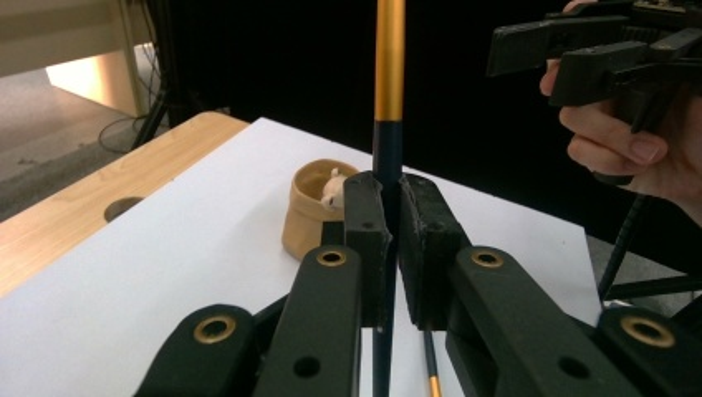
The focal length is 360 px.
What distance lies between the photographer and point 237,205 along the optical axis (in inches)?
16.14

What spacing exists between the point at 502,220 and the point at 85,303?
456 millimetres

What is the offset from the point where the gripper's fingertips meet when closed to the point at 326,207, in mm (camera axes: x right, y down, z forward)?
(-31, 6, 200)

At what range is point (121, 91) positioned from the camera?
172.8 cm

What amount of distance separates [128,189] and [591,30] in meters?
0.47

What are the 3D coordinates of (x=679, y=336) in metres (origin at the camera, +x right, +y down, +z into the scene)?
(0.051, 0.022, 0.056)

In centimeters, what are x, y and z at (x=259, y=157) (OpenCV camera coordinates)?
(-12.5, -5.6, 48.9)

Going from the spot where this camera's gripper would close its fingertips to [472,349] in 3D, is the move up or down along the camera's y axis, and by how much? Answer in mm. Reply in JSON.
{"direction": "down", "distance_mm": 29}

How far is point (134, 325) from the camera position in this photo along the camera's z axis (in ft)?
0.93

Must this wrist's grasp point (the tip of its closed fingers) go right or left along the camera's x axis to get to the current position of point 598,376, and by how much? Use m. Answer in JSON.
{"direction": "right", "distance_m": 0.023}

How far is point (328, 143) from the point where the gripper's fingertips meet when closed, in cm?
44.8

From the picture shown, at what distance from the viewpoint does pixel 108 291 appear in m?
0.30

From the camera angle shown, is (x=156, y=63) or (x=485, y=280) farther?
(x=156, y=63)

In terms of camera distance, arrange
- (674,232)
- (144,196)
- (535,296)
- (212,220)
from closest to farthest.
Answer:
(535,296) < (212,220) < (144,196) < (674,232)

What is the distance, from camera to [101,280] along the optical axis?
0.31 metres

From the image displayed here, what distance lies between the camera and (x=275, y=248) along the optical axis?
0.37 metres

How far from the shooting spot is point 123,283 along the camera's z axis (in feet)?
1.01

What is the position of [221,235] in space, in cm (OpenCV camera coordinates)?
(-13.4, 3.8, 37.1)

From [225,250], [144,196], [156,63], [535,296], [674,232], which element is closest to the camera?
[535,296]

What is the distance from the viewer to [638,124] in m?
0.20

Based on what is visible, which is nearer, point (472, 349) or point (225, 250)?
point (472, 349)

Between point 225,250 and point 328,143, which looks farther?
point 328,143

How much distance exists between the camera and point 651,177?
252 mm

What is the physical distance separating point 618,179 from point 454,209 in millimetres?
235

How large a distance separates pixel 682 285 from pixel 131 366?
1412 millimetres

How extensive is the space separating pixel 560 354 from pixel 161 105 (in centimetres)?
164.6

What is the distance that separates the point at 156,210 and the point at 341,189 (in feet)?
0.71
